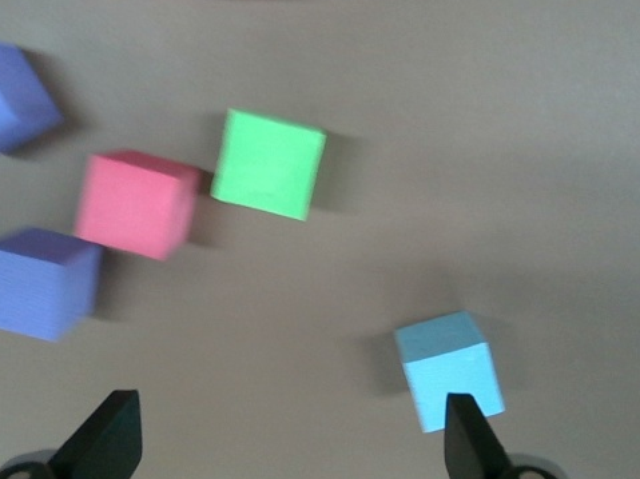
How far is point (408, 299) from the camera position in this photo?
428mm

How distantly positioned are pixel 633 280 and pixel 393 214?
207 millimetres

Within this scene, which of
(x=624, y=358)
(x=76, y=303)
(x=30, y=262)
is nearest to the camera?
(x=30, y=262)

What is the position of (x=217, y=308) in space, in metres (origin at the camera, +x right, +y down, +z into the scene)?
(-0.085, 0.057, 0.432)

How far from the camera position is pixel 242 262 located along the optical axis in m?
0.421

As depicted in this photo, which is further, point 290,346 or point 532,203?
point 290,346

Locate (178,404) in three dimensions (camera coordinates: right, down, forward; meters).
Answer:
(-0.123, 0.144, 0.455)

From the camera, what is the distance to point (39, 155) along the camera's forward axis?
403mm

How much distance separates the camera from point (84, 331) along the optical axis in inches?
17.30

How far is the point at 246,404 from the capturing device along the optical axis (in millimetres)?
454

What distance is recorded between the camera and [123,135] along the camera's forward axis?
0.397 meters

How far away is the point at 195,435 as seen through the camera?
0.463m

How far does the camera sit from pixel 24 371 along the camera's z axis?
17.70 inches

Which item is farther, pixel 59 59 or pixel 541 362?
pixel 541 362

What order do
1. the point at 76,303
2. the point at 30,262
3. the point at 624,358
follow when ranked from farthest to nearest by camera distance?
the point at 624,358 > the point at 76,303 > the point at 30,262

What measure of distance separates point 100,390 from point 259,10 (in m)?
0.342

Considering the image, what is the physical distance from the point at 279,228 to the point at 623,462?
373 millimetres

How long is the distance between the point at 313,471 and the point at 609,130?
38.0 cm

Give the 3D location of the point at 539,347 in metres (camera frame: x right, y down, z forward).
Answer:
(0.185, 0.091, 0.437)

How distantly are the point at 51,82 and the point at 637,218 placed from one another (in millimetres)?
468

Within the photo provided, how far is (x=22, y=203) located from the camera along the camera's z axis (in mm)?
413

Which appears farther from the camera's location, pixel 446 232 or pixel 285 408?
pixel 285 408

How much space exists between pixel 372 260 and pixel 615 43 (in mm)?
244
